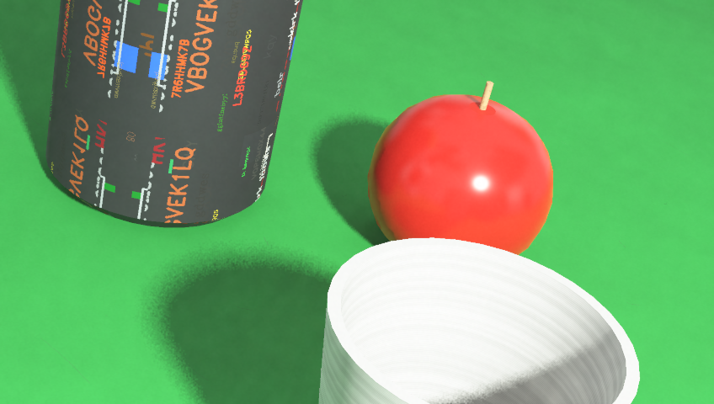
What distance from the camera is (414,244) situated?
295 mm

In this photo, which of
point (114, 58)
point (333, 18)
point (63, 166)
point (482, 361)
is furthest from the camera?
point (333, 18)

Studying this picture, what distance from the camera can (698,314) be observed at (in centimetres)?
45.4

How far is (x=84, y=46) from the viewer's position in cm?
39.6

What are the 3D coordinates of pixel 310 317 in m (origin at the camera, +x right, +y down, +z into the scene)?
(-0.015, 0.038, 0.400)

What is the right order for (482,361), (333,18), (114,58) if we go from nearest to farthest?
(482,361) → (114,58) → (333,18)

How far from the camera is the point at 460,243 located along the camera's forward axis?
0.30m

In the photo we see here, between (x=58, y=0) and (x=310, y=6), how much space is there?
13.3 centimetres

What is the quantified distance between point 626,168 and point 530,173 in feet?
0.50

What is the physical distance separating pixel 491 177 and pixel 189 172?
0.10 m

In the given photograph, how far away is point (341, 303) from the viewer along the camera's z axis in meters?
0.27

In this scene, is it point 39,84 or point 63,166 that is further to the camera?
point 39,84

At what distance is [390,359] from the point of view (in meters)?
0.31

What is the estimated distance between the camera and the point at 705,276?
0.48 metres

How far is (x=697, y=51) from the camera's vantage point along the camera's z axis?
0.71 metres

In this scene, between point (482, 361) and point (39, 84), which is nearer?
point (482, 361)

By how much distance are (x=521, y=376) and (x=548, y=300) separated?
2.2 centimetres

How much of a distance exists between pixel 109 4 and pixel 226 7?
3.7 centimetres

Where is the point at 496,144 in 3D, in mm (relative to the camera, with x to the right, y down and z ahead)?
(47, -20, 409)

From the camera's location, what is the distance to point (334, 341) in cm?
25.8

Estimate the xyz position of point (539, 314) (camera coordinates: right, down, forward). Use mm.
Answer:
(45, 28, 299)

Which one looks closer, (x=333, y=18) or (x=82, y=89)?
(x=82, y=89)
